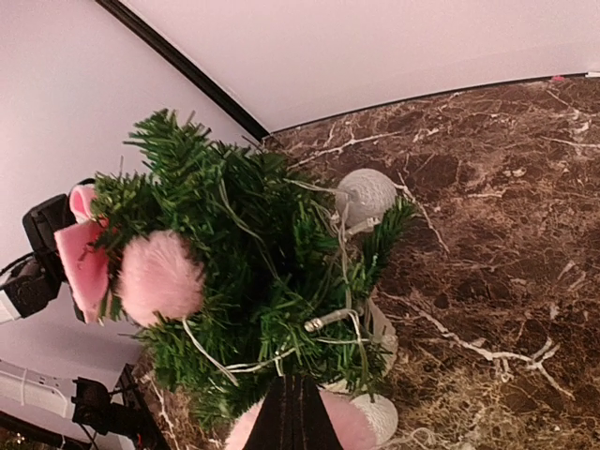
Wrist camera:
Question: the depth at the surface at (258, 174)? A rough figure will do. Don't use digits.
Answer: Nineteen centimetres.

Question: Need depth of the surface at (527, 403) from the camera. A rough figure will do. Don't use digits.
Answer: Eighteen centimetres.

Question: Can you tell how far the surface at (438, 427) is from the camera? A rough figure will do. Don't use digits.
Answer: Twenty-two centimetres.

Question: From the camera's point of view, how much farther is the surface at (462, 162) than the surface at (534, 218)? A rough figure will do. Don't use digits.
Answer: Ten centimetres.

Question: What's the depth of the surface at (476, 339) in this frame? A rough figure will do. Don't use digits.
Answer: Twenty-five centimetres.

Question: Give an estimate of the distance between the surface at (57, 184) and the surface at (258, 174). A rough figure will do. Don't use digits.
Answer: Sixty-three centimetres.

Question: What depth would a depth sensor at the camera report for the surface at (57, 184)? A rough figure will do. Don't use digits.
Answer: Fifty-eight centimetres.

Question: Q: distance between the surface at (476, 339) and the surface at (462, 162)? A rough figure will do. Don't use digits.
Answer: Twenty-two centimetres.

